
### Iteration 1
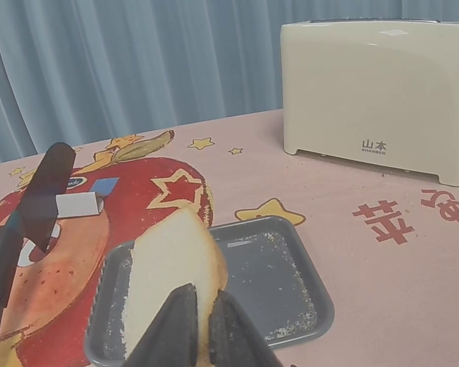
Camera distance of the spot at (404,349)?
12.3 cm

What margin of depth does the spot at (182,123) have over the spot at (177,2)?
24.0 cm

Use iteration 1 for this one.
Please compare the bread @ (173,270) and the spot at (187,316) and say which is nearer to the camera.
the spot at (187,316)

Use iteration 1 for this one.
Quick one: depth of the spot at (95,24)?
72.6 cm


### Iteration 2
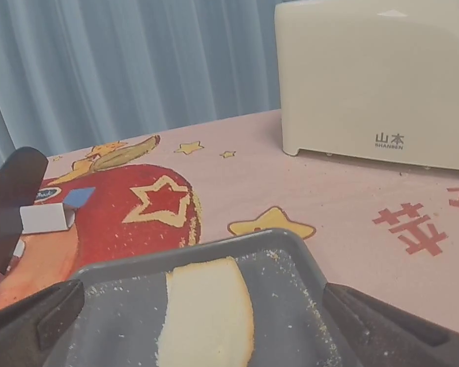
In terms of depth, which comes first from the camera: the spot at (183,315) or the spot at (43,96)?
the spot at (183,315)

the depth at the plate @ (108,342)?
11.7 cm

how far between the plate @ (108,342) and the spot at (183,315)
4.4 cm


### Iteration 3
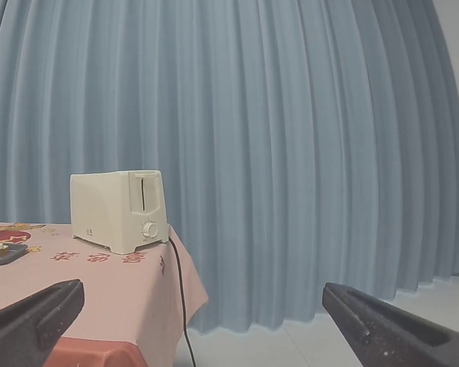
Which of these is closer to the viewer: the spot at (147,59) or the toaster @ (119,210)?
the toaster @ (119,210)

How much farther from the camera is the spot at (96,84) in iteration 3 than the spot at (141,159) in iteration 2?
82.8 cm

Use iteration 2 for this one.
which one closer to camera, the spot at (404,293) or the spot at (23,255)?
the spot at (404,293)

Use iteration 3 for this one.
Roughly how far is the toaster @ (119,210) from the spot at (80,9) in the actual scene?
139.4 cm

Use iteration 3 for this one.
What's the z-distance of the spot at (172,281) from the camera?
48.2 cm

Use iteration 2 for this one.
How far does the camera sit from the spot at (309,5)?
19.4 cm

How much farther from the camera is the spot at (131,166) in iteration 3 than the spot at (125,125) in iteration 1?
26.6 cm

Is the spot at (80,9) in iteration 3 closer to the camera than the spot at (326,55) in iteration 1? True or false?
false

